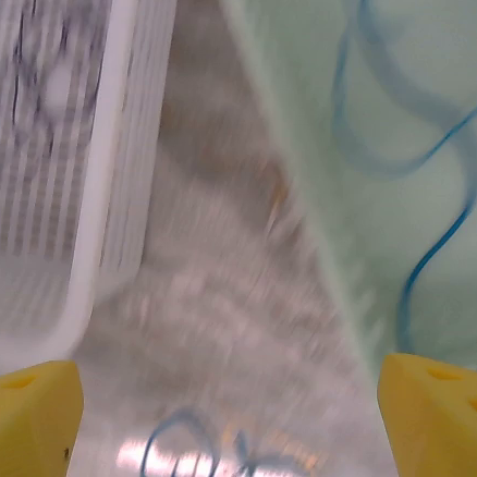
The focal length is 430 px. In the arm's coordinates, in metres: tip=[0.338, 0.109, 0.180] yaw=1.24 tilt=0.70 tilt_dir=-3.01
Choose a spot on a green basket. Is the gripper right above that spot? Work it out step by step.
Green basket: pixel (354, 205)
Spot straight below the gripper: (330, 320)
Error right in the image ≈ 0.019 m
Error up in the image ≈ 0.066 m
Image right, in the arm's axes = (cos(yaw), sin(yaw)) = (cos(1.24), sin(1.24)) = (0.325, 0.946)
Image up, in the arm's axes = (-sin(yaw), cos(yaw)) = (-0.946, 0.325)
Move = error right × image right + error up × image up = 0.019 × (0.325, 0.946) + 0.066 × (-0.946, 0.325) = (-0.056, 0.039) m
New position = tip + move = (0.338, 0.109) + (-0.056, 0.039) = (0.282, 0.148) m
Length of the move = √((-0.056)² + 0.039²) = 0.068 m
Lined up (within 0.02 m)? 0.068 ≥ 0.02, so no
